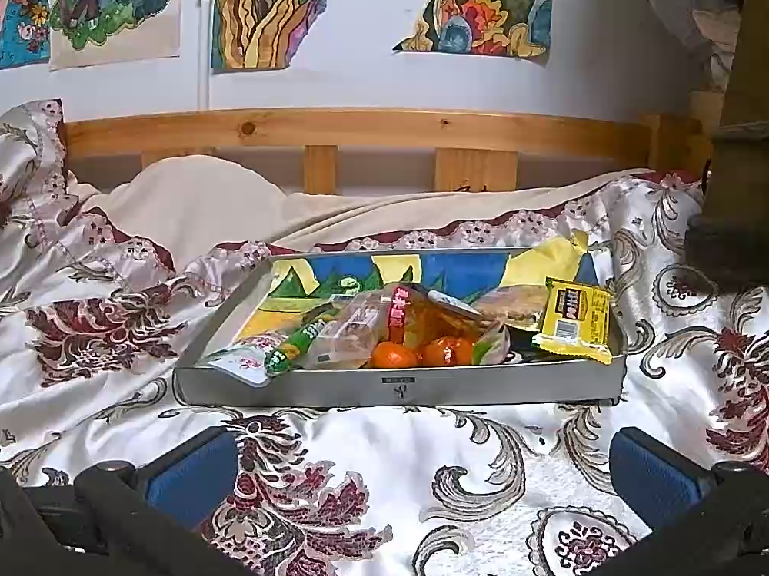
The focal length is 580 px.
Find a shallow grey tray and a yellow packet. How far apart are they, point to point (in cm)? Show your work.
Shallow grey tray: at (572, 379), depth: about 39.5 cm
Yellow packet: at (577, 313), depth: about 42.3 cm
Difference across the image: about 4.7 cm
Depth difference = 42.3 - 39.5 = 2.8 cm
Straight-line distance = sqrt(difference across the image^2 + depth difference^2) = sqrt(4.7^2 + 2.8^2) = 5.5 cm
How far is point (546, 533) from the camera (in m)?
0.30
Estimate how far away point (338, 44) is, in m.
0.79
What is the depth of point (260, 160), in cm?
78.3
